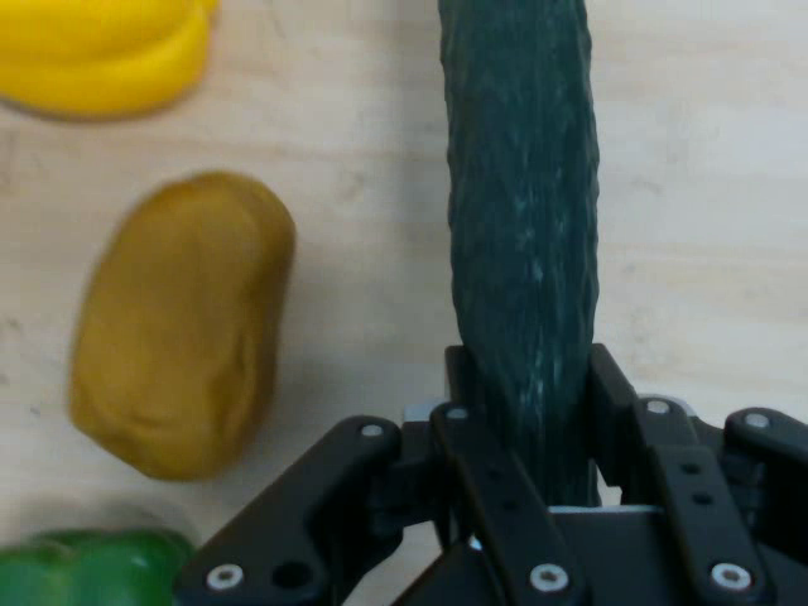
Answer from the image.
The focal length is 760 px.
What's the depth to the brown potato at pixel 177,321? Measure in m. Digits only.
0.218

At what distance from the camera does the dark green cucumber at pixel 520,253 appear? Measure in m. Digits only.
0.172

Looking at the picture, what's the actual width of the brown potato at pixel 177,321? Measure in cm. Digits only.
5.7

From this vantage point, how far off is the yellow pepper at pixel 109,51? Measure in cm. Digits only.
23.6

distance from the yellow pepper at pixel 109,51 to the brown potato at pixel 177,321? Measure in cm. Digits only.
8.8

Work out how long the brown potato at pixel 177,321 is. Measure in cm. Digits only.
9.0

